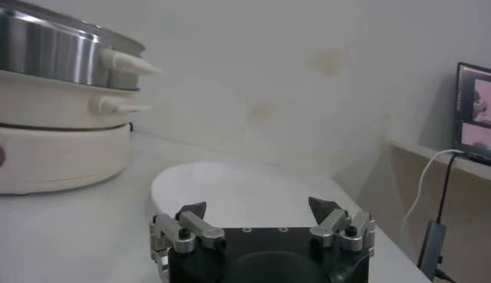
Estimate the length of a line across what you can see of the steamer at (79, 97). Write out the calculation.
True size ≈ 21.7 cm
Endpoints: (79, 20), (79, 186)
Size in the image = 186 - 20 = 166 px
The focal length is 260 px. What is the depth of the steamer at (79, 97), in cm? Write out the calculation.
Distance from the camera = focal length · true size / size in the image = 260 · 21.7 / 166 = 34.0 cm
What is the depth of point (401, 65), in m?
0.692
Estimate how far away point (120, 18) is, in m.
0.709
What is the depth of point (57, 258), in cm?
24.1
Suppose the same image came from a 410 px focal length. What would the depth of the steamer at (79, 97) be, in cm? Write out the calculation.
Distance from the camera = focal length · true size / size in the image = 410 · 21.7 / 166 = 53.6 cm
